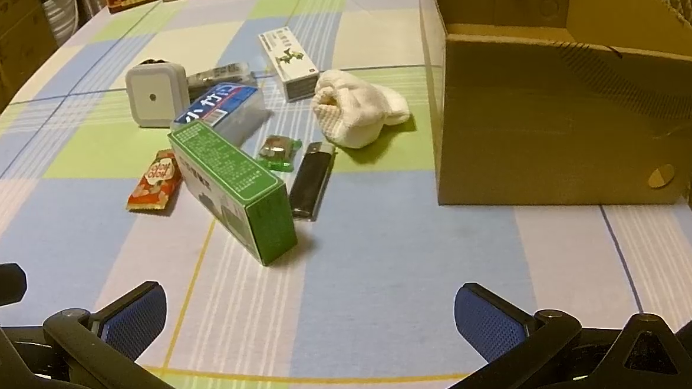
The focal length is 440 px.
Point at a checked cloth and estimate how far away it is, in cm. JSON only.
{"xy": [371, 238], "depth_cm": 29.7}
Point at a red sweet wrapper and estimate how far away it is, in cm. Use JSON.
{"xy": [156, 181], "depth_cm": 34.9}
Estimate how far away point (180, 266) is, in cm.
29.7
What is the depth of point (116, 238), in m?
0.33
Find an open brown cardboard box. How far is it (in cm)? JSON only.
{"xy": [566, 109], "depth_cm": 23.8}
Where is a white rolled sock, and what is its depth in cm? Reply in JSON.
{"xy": [359, 115], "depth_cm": 33.6}
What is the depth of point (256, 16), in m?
0.63
